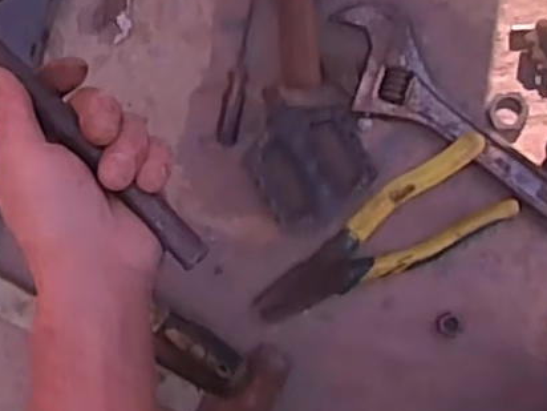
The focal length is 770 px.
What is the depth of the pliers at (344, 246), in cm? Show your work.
Edges: (271, 322), (505, 199)
Real size across the line of sight: about 19.2 cm
Size in the image = sqrt((505 - 271)^2 + (322 - 199)^2) = 264 px
Depth = focal length * real size / size in the image = 770 * 19.2 / 264 = 56.0 cm
